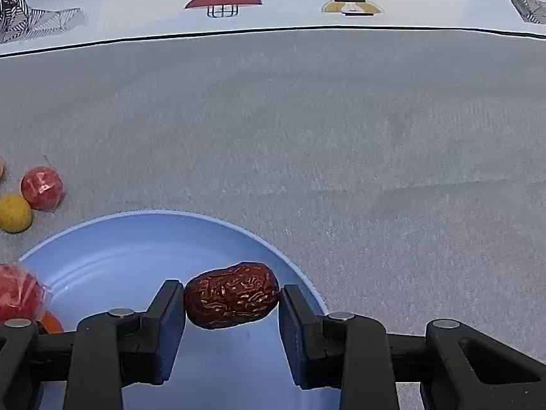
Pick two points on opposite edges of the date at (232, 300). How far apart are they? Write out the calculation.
Physical size ≈ 1.8 cm
Endpoints: (224, 267), (239, 324)
Size in the image = √((239 − 224)² + (324 − 267)²) = 59 px
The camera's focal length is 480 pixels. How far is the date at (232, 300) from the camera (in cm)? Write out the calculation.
Distance = focal length × physical size ÷ size in the image = 480 × 1.8 ÷ 59 = 14.6 cm
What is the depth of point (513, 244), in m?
0.26
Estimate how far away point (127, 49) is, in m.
0.44
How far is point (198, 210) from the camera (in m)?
0.30
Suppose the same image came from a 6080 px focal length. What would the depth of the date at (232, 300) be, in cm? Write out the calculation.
Distance = focal length × physical size ÷ size in the image = 6080 × 1.8 ÷ 59 = 185.5 cm
